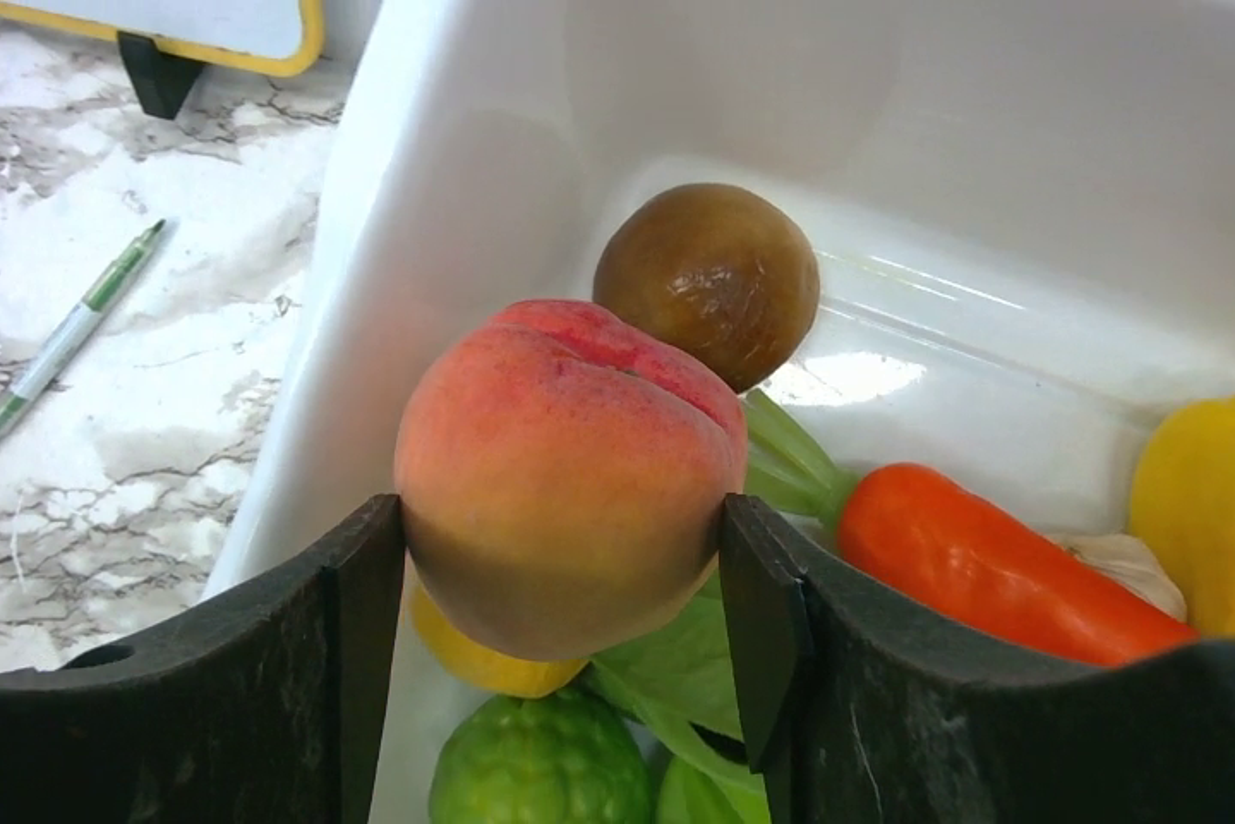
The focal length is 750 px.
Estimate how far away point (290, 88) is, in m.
0.295
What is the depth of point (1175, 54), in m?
0.139
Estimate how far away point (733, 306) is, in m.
0.241
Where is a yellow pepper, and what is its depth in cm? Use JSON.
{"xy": [1225, 519], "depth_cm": 20.4}
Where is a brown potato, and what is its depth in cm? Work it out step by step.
Location: (705, 266)
Edge pixels: (629, 218), (807, 331)
Apparent size = sqrt((807 - 629)^2 + (331 - 218)^2) = 211 px
Actual size ≈ 7.2 cm
Distance from the camera = focal length * actual size / apparent size = 750 * 7.2 / 211 = 25.6 cm
